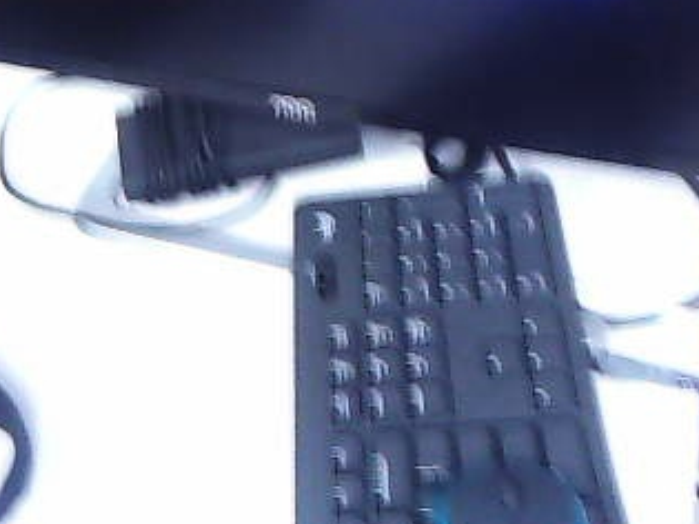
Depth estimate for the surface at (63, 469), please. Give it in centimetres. 50.8 centimetres
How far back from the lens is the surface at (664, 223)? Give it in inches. 22.1 inches
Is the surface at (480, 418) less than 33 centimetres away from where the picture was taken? No
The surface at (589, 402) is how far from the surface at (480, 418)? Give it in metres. 0.051 metres
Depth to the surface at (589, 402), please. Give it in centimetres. 47.7 centimetres
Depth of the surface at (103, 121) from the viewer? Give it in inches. 25.9 inches
